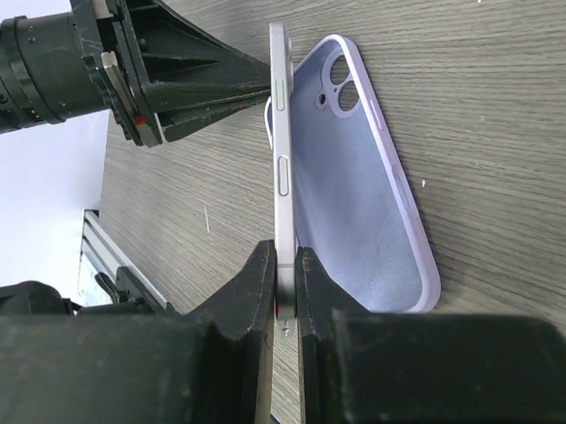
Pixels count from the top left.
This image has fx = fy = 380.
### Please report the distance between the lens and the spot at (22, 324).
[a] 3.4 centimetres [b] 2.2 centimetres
[a] 3.4 centimetres

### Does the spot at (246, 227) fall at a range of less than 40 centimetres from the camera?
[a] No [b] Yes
[b] Yes

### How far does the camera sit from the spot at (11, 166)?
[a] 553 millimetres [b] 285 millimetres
[a] 553 millimetres

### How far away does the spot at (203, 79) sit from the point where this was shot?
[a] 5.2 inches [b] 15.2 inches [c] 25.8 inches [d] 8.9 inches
[d] 8.9 inches

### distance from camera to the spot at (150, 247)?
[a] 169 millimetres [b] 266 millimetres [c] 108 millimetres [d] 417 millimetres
[d] 417 millimetres

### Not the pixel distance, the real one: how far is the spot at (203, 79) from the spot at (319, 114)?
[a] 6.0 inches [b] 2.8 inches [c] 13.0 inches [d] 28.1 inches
[b] 2.8 inches

